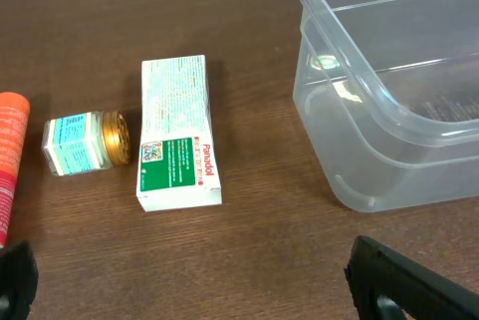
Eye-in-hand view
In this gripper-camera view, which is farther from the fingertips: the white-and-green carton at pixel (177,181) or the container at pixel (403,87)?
container
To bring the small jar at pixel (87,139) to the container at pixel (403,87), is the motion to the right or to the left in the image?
right
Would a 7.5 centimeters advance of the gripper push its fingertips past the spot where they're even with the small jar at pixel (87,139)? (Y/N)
N
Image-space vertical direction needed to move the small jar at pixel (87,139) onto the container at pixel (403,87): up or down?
up
